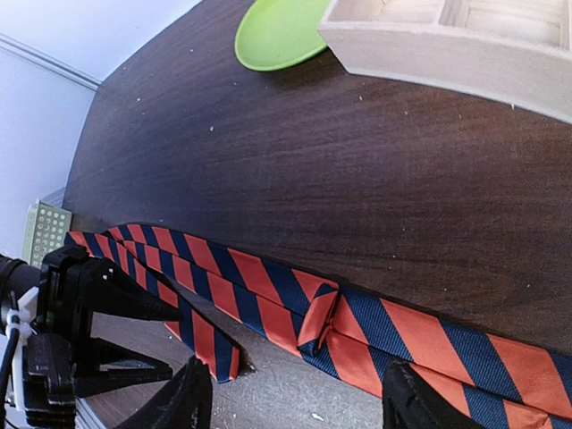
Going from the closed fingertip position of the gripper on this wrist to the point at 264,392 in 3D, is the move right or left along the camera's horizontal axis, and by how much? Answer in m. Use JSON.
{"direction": "left", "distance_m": 0.021}

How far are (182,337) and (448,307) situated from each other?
0.215 metres

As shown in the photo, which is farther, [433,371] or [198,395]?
[433,371]

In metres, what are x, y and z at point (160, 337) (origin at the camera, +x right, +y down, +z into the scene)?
(-0.133, 0.128, 0.274)

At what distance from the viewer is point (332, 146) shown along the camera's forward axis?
211 millimetres

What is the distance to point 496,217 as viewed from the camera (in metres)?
0.140

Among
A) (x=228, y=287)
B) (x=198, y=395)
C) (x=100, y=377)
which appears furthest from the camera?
(x=228, y=287)

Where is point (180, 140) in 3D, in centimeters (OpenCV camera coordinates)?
(-12.5, -8.2, 32.6)

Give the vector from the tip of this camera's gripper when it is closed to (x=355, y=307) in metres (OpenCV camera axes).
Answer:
(0.037, 0.002, 0.079)

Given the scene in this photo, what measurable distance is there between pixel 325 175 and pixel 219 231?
10.6 centimetres

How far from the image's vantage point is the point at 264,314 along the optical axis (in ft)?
0.667

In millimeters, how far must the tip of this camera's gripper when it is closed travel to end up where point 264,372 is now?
124

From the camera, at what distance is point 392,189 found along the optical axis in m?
0.179

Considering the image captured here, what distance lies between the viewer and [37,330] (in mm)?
137

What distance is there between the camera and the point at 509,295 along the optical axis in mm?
127

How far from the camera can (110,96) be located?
567mm

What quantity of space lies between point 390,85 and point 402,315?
15.3 cm

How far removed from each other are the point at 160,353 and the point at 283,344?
163 mm

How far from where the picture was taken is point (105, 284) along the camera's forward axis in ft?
0.529

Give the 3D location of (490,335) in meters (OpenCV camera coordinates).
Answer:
(0.104, 0.064, 0.125)

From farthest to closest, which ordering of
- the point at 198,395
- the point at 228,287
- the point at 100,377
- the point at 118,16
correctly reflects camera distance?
the point at 118,16 → the point at 228,287 → the point at 100,377 → the point at 198,395

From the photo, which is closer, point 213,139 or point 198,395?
point 198,395

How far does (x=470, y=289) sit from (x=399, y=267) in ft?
0.143

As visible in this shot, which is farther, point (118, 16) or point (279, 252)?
point (118, 16)

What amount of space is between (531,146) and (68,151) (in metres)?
0.916

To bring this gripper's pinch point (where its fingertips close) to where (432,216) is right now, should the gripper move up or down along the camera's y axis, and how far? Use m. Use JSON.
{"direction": "up", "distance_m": 0.052}

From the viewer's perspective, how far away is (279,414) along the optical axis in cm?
18.4
